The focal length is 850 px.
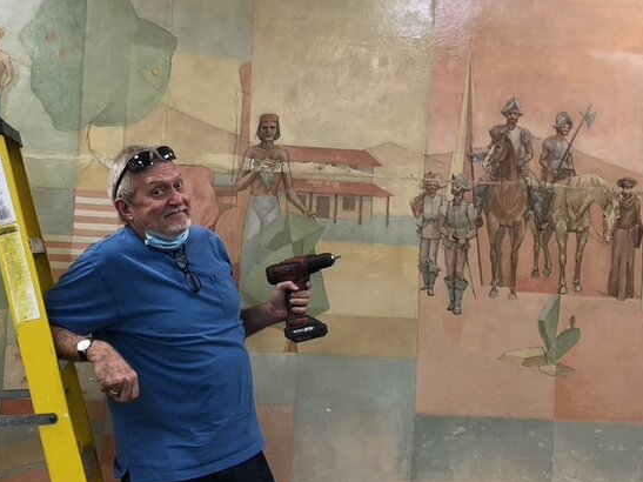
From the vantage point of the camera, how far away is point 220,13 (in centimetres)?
273

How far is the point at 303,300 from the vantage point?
241cm

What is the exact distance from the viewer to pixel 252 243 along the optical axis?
2.76m

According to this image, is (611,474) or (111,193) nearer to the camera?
(111,193)

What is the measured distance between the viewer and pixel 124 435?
2244 millimetres

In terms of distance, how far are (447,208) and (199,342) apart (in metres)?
1.05

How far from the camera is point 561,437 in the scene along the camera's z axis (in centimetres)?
293

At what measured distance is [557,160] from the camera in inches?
115

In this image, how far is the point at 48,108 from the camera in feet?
8.68

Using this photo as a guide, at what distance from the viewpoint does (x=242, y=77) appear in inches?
108

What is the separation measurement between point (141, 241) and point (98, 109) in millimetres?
638

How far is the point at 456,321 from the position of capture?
9.44ft

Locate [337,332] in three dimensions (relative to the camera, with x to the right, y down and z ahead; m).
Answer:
(0.05, 0.30, 2.82)

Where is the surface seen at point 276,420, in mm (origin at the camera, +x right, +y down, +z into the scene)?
(-147, 584, 2778)

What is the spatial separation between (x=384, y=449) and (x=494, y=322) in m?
0.56

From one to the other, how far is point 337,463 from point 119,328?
3.18 ft

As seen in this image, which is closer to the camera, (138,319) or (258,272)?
(138,319)

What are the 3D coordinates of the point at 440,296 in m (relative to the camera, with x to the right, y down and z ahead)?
(0.40, 0.19, 2.87)

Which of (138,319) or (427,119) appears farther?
(427,119)

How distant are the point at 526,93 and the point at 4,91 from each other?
173 cm

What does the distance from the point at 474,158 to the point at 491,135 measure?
99 millimetres
